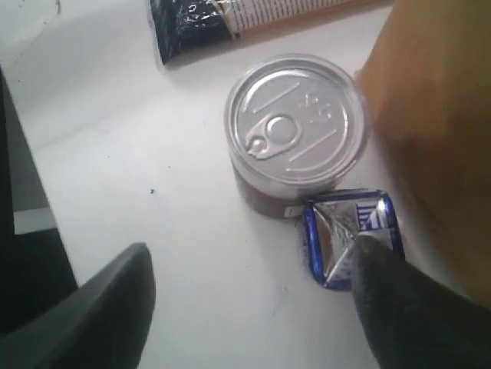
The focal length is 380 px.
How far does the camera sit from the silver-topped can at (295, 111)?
about 19.7 centimeters

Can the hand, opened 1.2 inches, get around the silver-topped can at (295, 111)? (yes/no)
no

